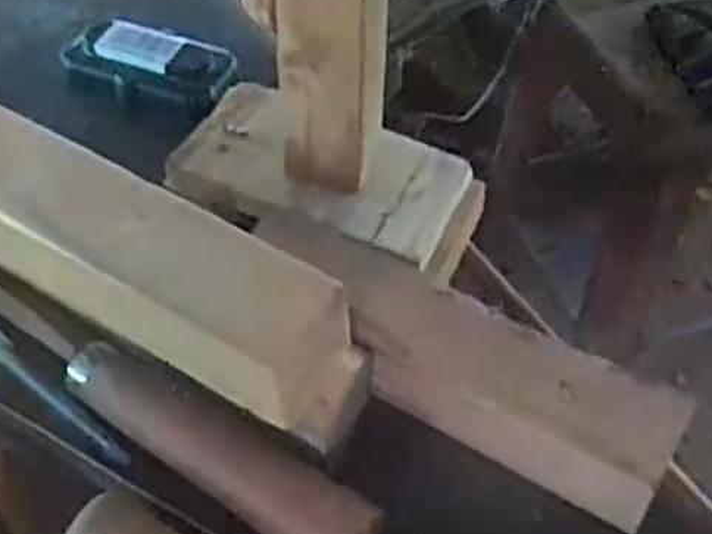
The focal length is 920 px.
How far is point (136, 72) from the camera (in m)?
0.524
